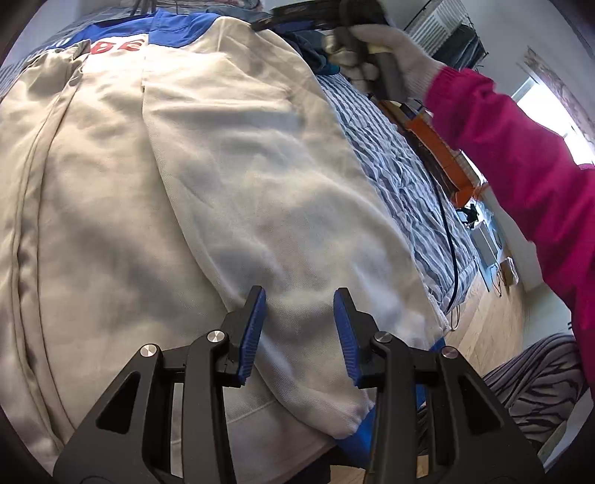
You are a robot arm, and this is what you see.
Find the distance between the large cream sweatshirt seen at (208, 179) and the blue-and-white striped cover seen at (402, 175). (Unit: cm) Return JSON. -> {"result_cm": 27.4}
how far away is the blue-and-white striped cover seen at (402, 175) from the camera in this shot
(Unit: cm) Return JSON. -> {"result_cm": 30.5}
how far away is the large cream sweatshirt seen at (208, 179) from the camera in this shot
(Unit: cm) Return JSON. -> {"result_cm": 14.2}
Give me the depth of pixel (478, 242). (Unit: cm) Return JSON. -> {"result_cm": 130.8}
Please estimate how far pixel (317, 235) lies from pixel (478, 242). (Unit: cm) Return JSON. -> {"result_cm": 174.9}
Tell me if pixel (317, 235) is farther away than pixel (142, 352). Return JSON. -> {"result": true}
